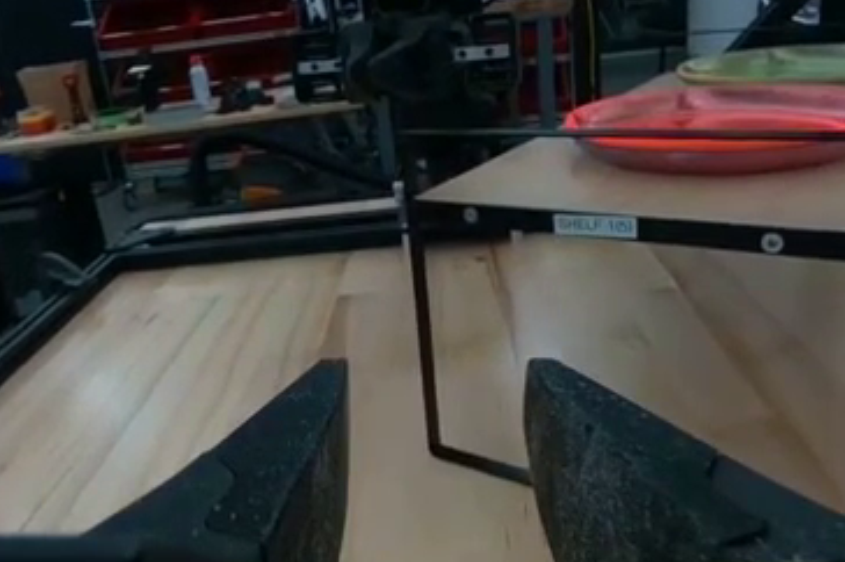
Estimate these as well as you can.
Aligning the claw with the red plate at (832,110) in the end effector's frame takes 0.22 m to the right and 0.00 m up.
The fingertips would come level with the red plate after a forward move of 0.29 m.
